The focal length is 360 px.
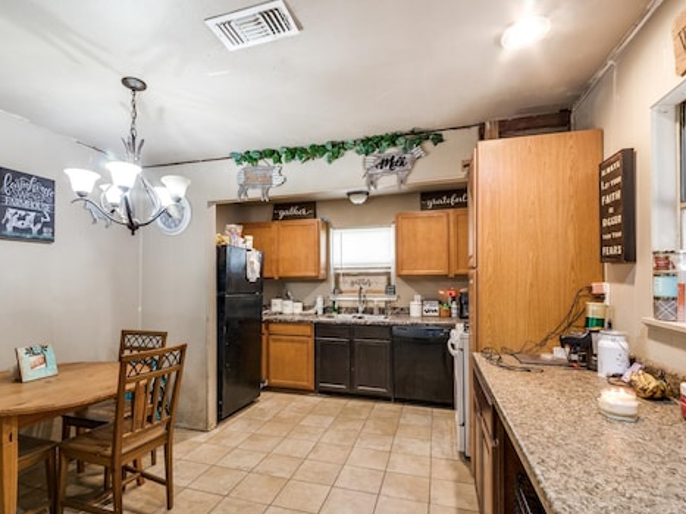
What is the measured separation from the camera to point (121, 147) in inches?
123

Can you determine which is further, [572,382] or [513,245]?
[513,245]

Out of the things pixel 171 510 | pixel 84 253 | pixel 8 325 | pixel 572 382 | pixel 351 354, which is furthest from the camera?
pixel 351 354

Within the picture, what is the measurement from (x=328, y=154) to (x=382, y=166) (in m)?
0.49

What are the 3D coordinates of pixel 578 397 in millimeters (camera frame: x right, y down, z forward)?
(910, 553, 1434)

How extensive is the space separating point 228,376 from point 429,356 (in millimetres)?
2081

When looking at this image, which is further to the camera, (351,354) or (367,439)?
(351,354)

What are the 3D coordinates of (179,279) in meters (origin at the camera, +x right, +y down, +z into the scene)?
(-1.59, 0.23, 3.36)

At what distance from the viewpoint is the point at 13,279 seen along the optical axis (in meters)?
2.43

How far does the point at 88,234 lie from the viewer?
302cm

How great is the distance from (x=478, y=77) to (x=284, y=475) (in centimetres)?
284

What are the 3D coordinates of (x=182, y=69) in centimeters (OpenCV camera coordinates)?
(-90, -103, 198)

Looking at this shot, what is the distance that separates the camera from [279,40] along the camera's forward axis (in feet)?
5.80

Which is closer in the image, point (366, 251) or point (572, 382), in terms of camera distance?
point (572, 382)

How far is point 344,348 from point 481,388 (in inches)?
87.9

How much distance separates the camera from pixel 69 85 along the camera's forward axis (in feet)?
6.91

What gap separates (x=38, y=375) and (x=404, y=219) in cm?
365

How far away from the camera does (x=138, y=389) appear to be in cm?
188

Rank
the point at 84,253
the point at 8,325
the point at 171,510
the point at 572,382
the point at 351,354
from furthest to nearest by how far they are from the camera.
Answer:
the point at 351,354 → the point at 84,253 → the point at 8,325 → the point at 171,510 → the point at 572,382

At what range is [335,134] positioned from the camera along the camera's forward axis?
2.95 m

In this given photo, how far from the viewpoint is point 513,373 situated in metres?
1.75

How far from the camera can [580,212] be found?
6.88 ft

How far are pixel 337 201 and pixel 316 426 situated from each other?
2803 millimetres
